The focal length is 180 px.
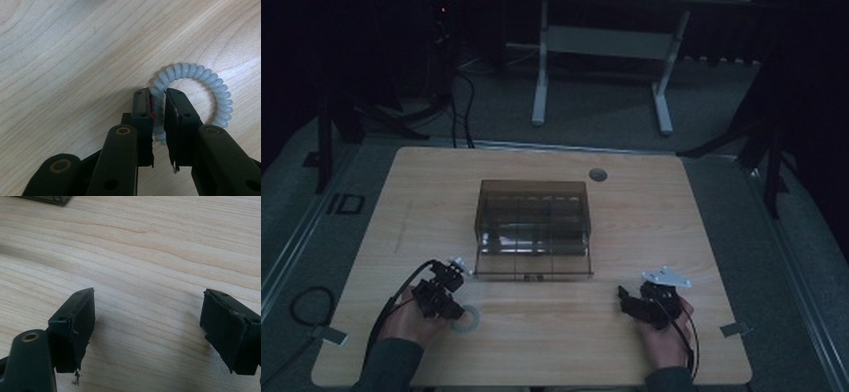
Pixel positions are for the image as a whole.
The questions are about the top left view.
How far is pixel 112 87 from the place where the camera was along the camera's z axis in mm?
109

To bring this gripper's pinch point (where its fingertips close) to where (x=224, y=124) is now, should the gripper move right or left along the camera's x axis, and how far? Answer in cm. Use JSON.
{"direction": "right", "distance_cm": 4.1}

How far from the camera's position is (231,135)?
114 millimetres

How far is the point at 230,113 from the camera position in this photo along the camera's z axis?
112 mm

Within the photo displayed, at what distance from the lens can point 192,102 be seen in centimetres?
11.1

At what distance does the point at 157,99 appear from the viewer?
0.311ft

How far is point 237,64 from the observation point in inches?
4.28

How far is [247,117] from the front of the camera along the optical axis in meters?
0.113

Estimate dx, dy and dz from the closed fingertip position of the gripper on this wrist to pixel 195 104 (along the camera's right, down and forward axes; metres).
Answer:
(0.025, 0.002, 0.001)

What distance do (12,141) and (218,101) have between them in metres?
0.128

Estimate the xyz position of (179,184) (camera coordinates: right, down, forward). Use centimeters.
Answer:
(3.3, 5.8, 11.7)

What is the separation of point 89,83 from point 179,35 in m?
0.062

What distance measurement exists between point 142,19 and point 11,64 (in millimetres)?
81

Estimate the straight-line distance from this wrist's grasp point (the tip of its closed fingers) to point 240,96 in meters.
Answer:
0.055

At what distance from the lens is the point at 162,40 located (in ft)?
0.349

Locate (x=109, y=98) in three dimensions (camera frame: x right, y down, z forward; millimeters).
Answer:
(-13, 0, 110)

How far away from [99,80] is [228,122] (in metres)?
0.088

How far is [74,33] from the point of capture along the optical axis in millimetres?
105

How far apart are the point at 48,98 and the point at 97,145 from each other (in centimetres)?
4.1

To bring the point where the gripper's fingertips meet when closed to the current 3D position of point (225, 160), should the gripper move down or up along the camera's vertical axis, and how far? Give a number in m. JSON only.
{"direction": "down", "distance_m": 0.018}

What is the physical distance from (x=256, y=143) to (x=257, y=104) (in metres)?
0.028

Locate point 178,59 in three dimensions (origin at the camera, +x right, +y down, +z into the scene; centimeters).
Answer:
(3.0, -2.4, 10.8)
